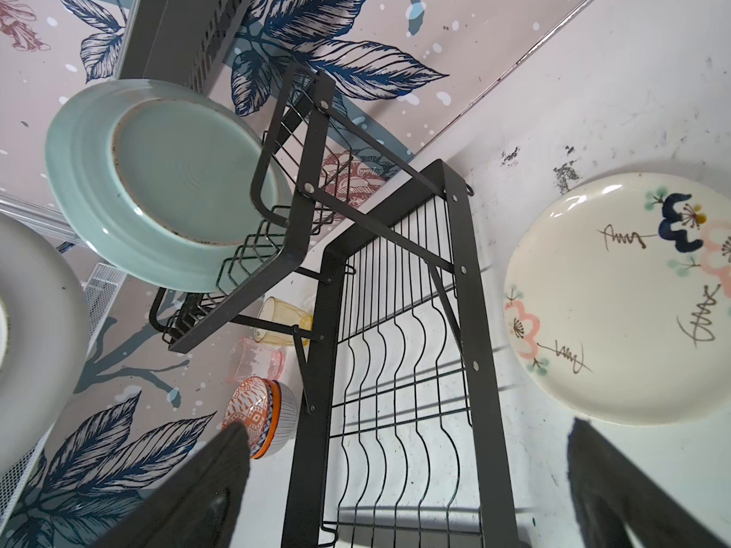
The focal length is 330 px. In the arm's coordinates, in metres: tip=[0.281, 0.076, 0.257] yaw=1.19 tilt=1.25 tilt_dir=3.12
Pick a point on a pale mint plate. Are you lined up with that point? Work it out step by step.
Pale mint plate: pixel (166, 181)
Where the gripper would land, going straight down: (656, 473)
Error right in the image: about -0.193 m
Error up in the image: about 0.184 m
Image right, in the arm's axes = (cos(yaw), sin(yaw)) = (cos(1.19), sin(1.19)) = (0.372, 0.928)
Image up, in the arm's axes = (-sin(yaw), cos(yaw)) = (-0.928, 0.372)
Move = error right * image right + error up * image up = -0.193 * (0.372, 0.928) + 0.184 * (-0.928, 0.372) = (-0.243, -0.111) m
Goal = tip + move = (0.281, 0.076) + (-0.243, -0.111) = (0.038, -0.035) m
Distance to move = sqrt((-0.243)^2 + (-0.111)^2) = 0.267 m
Lined up (within 0.02 m)? 0.267 >= 0.02, so no
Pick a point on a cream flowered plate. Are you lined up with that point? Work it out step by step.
Cream flowered plate: pixel (643, 300)
Where the gripper would land, going straight down: (656, 473)
Error right in the image: about 0.035 m (as if seen from straight overhead; perspective puts the point's pixel left of the landing spot)
Error up in the image: about 0.110 m
Image right, in the arm's axes = (cos(yaw), sin(yaw)) = (cos(1.19), sin(1.19)) = (0.372, 0.928)
Image up, in the arm's axes = (-sin(yaw), cos(yaw)) = (-0.928, 0.372)
Move = error right * image right + error up * image up = 0.035 * (0.372, 0.928) + 0.110 * (-0.928, 0.372) = (-0.089, 0.073) m
Goal = tip + move = (0.281, 0.076) + (-0.089, 0.073) = (0.192, 0.149) m
Distance to move = sqrt((-0.089)^2 + 0.073^2) = 0.115 m
Lined up (within 0.02 m)? 0.115 >= 0.02, so no
